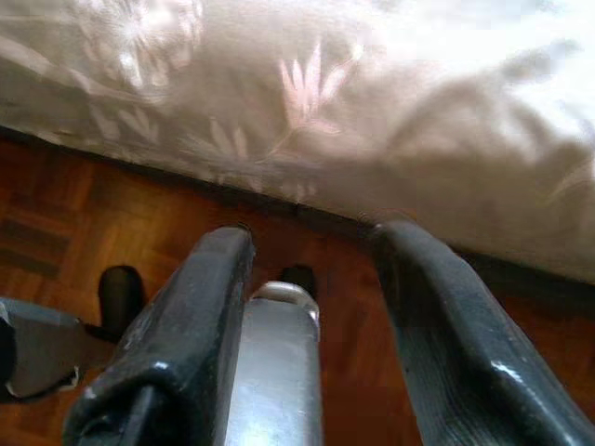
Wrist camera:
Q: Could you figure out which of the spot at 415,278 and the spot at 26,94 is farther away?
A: the spot at 26,94
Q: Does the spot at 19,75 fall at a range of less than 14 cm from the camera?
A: no
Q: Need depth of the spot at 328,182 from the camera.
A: 33.6 cm
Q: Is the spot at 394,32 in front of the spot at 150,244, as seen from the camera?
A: yes
